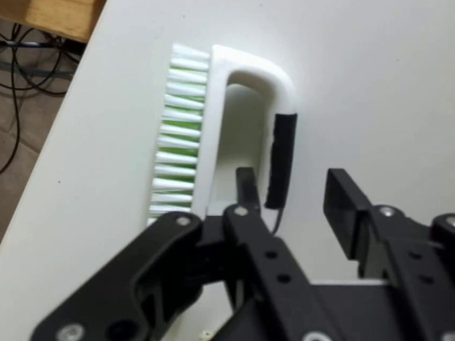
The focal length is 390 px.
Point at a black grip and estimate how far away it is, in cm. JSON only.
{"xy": [283, 159], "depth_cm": 19.1}
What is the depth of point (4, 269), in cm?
25.0
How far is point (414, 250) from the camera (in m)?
0.099
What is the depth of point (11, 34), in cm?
100.7
